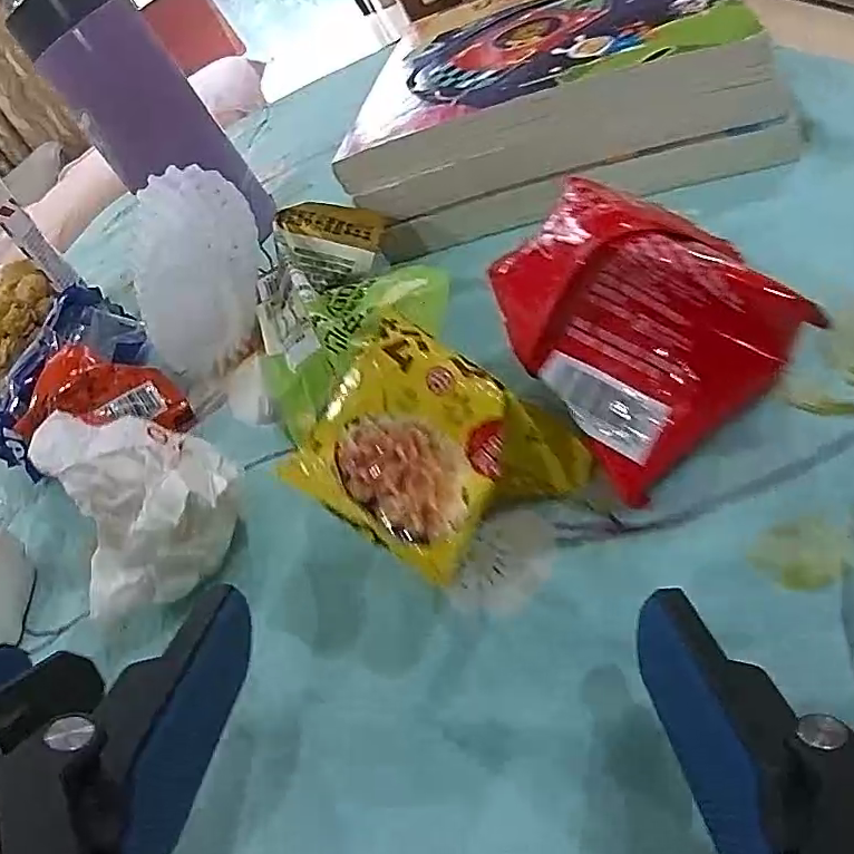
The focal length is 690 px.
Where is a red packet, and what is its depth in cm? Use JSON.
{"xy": [632, 312], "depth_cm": 14.8}
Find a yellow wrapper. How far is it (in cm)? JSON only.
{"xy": [403, 453], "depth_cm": 14.6}
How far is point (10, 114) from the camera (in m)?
2.024
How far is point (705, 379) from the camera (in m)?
0.146
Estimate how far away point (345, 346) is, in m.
0.209
